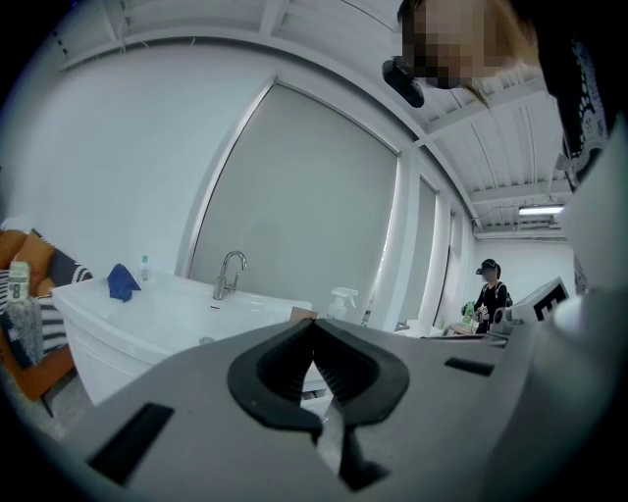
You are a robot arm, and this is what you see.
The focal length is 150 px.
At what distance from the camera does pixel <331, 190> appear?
about 45.8 in
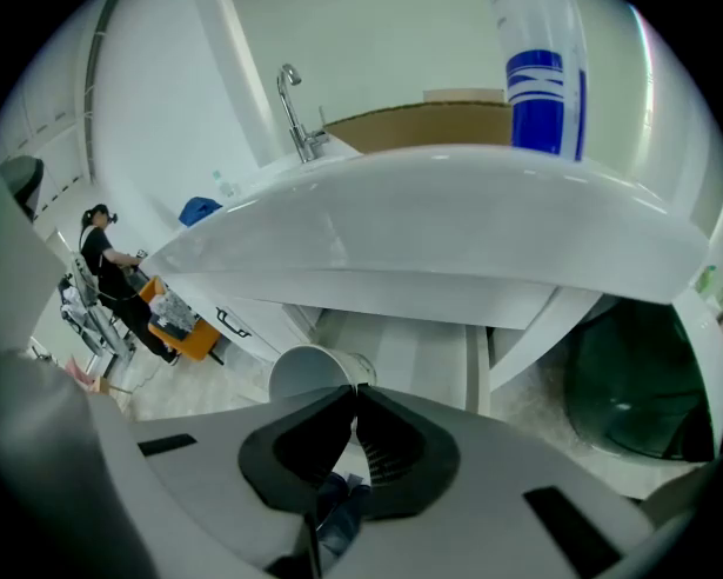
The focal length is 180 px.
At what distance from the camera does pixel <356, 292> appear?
about 6.8 in
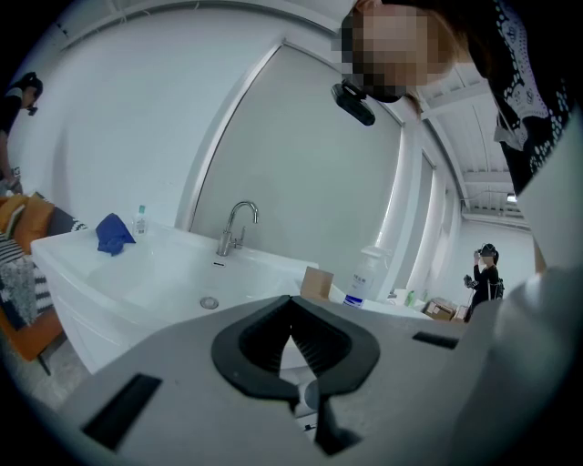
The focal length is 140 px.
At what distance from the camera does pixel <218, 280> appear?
about 20.0 in
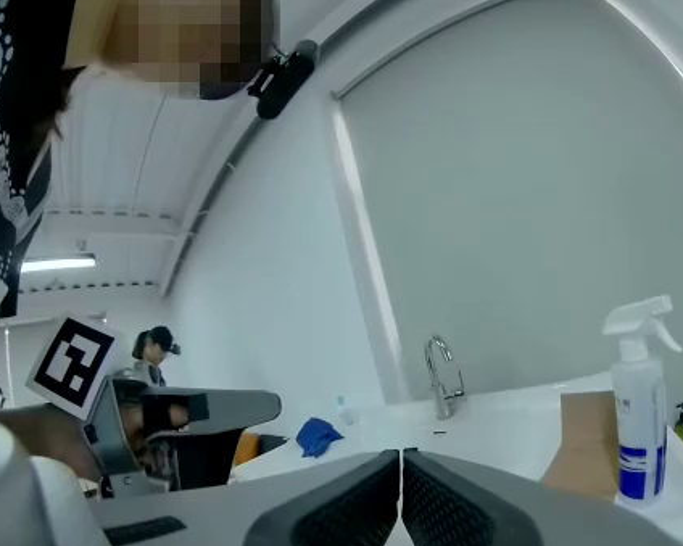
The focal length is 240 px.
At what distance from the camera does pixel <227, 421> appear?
about 6.5 in
